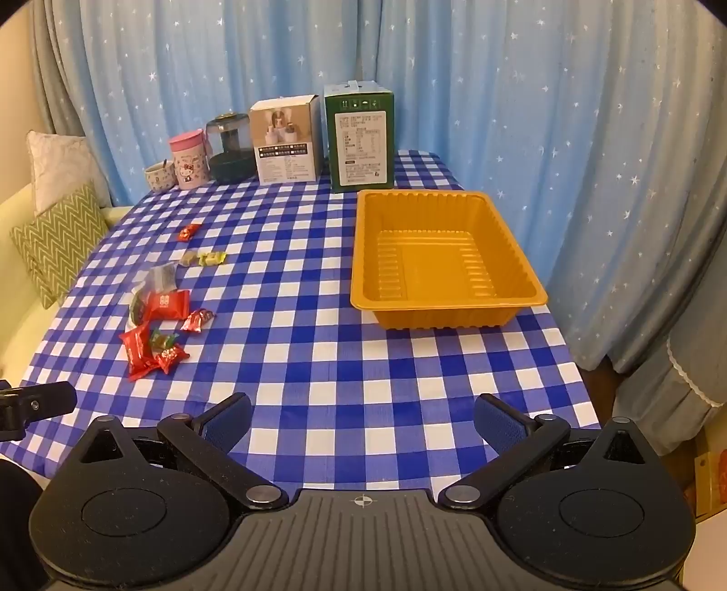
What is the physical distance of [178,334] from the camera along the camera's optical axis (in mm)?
397

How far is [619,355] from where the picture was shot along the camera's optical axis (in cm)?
111.0

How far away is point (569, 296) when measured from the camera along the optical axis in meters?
1.077

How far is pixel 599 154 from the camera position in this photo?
2.355 ft

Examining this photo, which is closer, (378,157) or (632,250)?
(378,157)

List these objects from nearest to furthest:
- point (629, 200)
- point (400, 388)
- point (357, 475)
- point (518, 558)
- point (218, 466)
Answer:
point (518, 558)
point (218, 466)
point (357, 475)
point (400, 388)
point (629, 200)

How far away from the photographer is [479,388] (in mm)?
333

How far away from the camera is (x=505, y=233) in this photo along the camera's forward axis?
423mm

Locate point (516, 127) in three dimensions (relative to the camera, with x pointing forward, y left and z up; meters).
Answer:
(0.751, -0.415, 0.504)

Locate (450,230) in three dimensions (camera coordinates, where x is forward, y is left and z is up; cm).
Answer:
(53.9, -14.4, 13.9)

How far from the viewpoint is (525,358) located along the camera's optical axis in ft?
1.160

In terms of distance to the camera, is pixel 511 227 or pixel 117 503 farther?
pixel 511 227

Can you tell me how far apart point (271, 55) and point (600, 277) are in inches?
48.60

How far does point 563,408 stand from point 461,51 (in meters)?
0.843

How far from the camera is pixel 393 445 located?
29.4 cm

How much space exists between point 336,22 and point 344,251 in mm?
617

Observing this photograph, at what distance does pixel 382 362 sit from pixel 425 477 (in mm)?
134

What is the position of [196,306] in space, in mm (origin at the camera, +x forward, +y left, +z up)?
(435, 232, 12)

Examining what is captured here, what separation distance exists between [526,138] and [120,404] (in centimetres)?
103.9

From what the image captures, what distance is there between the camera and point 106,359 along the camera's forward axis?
0.365m

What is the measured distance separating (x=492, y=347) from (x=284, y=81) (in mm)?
935

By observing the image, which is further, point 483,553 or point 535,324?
point 535,324

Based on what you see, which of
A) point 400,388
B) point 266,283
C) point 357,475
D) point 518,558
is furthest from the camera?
point 266,283
